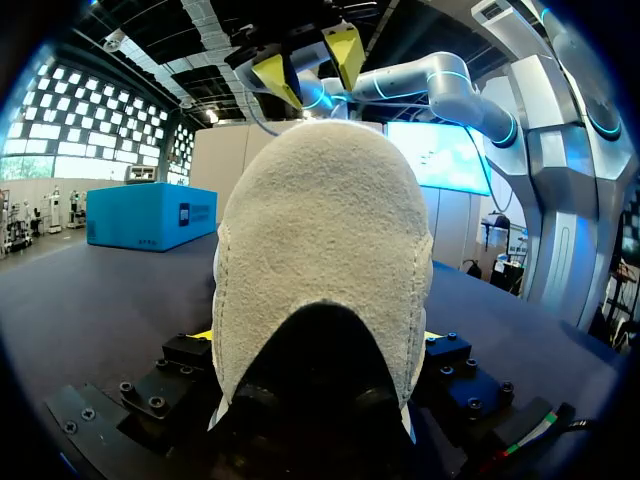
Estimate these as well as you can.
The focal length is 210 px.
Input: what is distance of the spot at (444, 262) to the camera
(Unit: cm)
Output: 235.3cm
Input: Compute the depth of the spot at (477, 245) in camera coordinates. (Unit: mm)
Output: 2354mm
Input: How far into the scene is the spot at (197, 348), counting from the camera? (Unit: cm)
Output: 7.2cm
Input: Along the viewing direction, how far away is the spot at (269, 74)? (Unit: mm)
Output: 88mm
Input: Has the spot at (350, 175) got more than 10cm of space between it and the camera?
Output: No
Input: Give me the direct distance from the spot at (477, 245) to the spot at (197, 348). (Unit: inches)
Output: 127.0in
